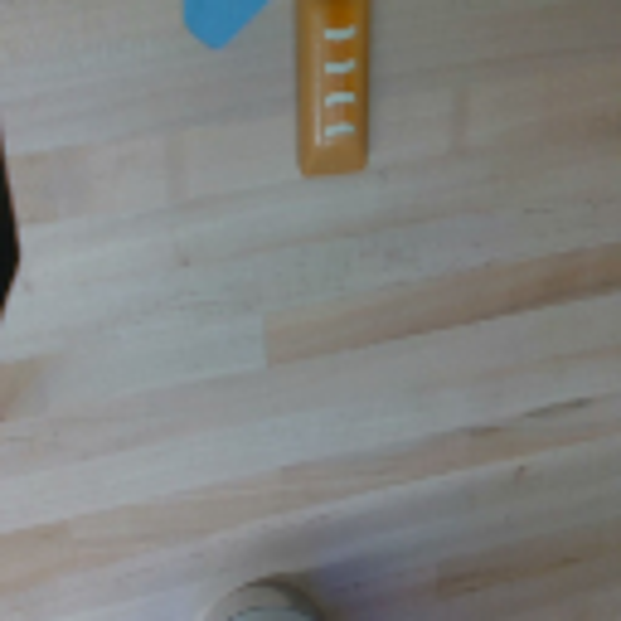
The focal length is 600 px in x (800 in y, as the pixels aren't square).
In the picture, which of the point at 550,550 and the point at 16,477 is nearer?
the point at 16,477

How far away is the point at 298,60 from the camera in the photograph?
39.3cm

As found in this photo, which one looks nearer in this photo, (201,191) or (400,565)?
(201,191)

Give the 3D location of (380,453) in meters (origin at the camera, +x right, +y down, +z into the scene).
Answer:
(0.061, 0.095, 0.523)

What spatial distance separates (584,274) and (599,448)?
0.14 meters

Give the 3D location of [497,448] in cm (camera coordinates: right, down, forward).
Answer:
(16.9, 9.5, 54.8)

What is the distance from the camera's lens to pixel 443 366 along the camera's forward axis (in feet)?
1.67

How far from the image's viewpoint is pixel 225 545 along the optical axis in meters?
0.52

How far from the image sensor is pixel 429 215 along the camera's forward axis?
462mm

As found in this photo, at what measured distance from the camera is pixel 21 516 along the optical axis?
47.2 cm

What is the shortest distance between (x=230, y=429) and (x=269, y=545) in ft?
0.32

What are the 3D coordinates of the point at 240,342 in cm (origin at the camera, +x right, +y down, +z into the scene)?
(-5.5, 1.9, 46.2)

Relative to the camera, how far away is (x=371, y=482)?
531 millimetres

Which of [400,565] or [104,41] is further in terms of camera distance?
[400,565]

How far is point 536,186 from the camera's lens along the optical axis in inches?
18.63

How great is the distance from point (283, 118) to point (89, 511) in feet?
0.92

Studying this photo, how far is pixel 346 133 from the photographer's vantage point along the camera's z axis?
39.9cm

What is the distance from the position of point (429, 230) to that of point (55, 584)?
0.37m

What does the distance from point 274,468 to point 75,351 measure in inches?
6.83

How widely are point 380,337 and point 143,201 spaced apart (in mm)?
201

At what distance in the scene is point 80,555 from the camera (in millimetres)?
494
